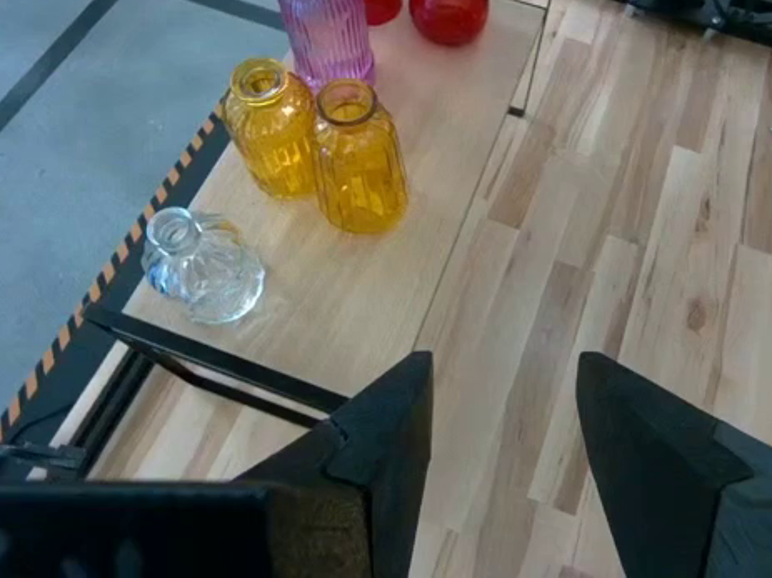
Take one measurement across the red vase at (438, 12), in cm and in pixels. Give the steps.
Actual span ~ 6.5 cm
Endpoints: (411, 12), (487, 12)
Span in the image = 487 - 411 = 76 px
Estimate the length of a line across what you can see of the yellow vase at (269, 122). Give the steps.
Actual span ~ 9.8 cm
Endpoints: (267, 58), (272, 195)
Span in the image = sqrt((272 - 267)**2 + (195 - 58)**2) = 137 px
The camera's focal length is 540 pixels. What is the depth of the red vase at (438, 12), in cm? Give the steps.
Distance from the camera = focal length * actual span / span in the image = 540 * 6.5 / 76 = 46.2 cm
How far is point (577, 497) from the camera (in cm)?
47.4
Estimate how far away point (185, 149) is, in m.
1.568
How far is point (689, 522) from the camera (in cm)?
6.5
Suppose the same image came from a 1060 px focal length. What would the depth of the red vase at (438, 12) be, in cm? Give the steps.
Distance from the camera = focal length * actual span / span in the image = 1060 * 6.5 / 76 = 90.7 cm
